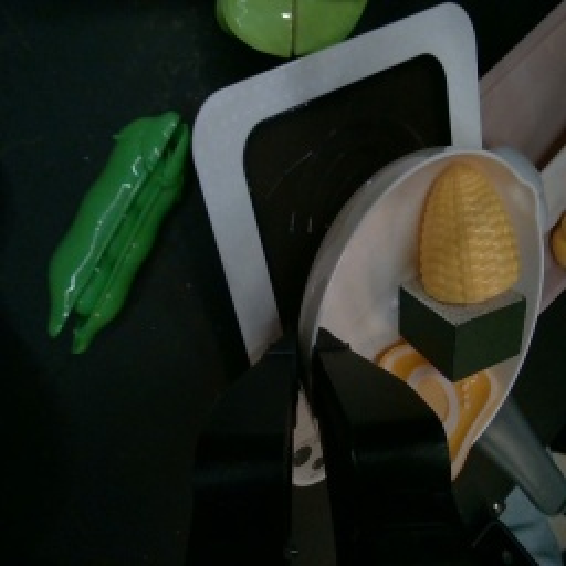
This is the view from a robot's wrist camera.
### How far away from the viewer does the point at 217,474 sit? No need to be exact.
about 7 cm

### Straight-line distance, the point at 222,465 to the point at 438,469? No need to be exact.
about 4 cm

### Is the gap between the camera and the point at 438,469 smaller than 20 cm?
yes

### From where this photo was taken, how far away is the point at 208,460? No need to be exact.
about 7 cm

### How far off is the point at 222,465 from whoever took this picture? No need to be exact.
about 7 cm

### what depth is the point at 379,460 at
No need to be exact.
about 7 cm

